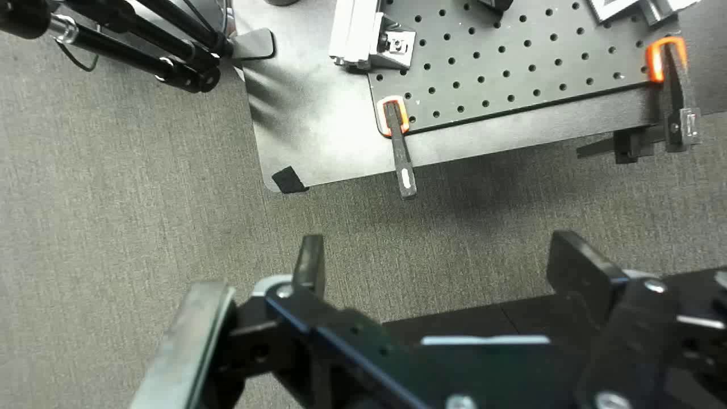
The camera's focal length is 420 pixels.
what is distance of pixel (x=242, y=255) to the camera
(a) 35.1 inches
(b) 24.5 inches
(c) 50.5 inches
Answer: c
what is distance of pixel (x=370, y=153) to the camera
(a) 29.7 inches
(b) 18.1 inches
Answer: b
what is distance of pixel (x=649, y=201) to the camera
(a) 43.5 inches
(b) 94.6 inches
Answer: a
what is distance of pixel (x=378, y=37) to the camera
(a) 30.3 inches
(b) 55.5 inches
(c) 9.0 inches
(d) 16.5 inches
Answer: d
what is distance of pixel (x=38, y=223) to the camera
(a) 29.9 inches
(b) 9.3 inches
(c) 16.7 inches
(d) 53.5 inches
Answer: d
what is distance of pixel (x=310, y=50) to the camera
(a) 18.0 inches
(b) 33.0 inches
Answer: a
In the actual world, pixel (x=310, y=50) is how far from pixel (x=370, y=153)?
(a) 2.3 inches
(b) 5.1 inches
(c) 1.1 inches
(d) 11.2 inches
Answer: b
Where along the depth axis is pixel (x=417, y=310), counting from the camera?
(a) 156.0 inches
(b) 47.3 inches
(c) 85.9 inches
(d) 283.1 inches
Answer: b
